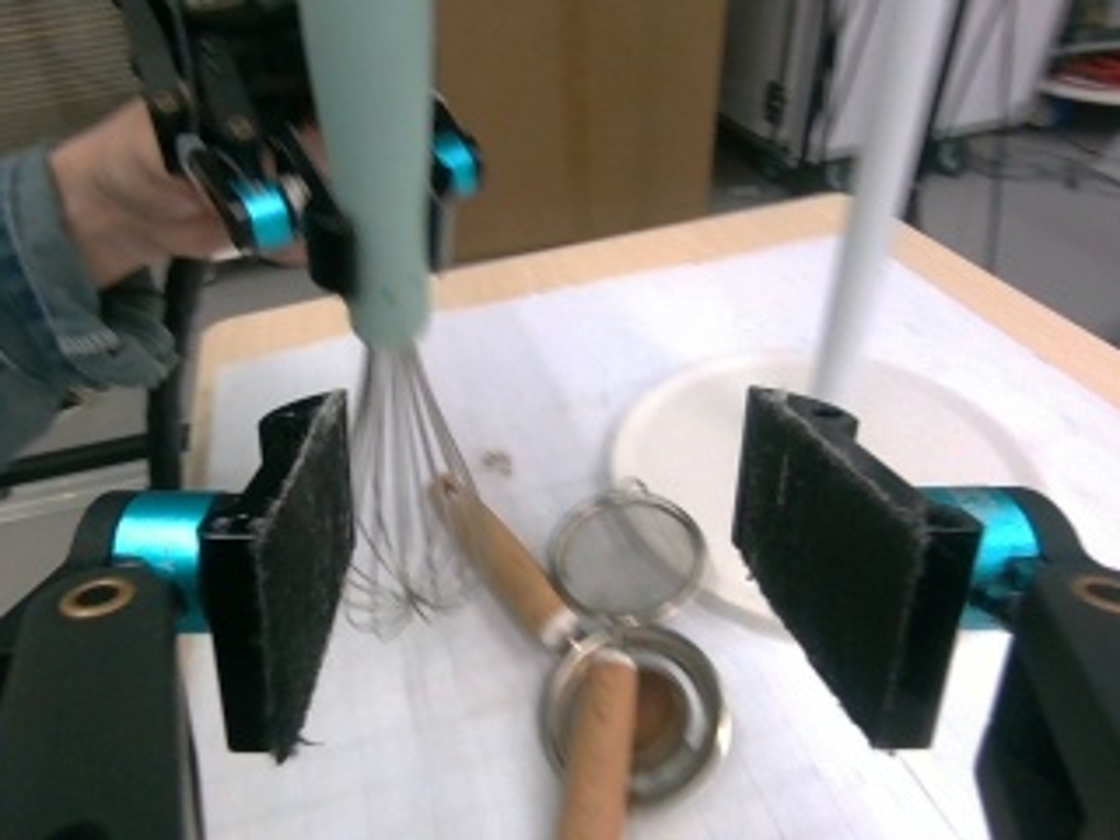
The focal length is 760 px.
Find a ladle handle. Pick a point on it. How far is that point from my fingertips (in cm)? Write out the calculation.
Where the fingertips would meet: at (529, 476), depth: about 11.2 cm
Ladle handle: at (600, 750), depth: about 27.0 cm
Ahead = object depth - fingertip depth = 27.0 - 11.2 = 15.8 cm
Right of the fingertips: about 3.8 cm
Down from the fingertips: about 11.0 cm
Total distance = sqrt(ahead^2 + right^2 + down^2) = sqrt(15.8^2 + 3.8^2 + 11.0^2) = 19.6 cm
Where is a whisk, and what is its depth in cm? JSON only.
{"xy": [369, 152], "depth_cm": 16.5}
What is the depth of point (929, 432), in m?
0.40
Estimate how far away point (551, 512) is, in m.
0.40
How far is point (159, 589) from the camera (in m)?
0.06
